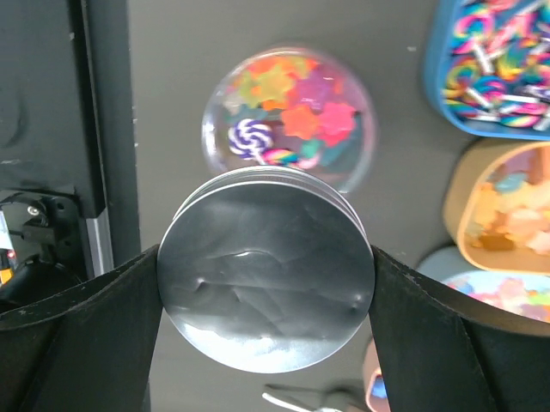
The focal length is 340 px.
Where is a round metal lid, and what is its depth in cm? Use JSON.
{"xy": [266, 268], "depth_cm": 12.2}
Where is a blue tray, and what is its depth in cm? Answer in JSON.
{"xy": [449, 12], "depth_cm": 18.5}
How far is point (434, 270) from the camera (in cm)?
28.2
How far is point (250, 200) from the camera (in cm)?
11.4
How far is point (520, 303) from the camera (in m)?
0.310
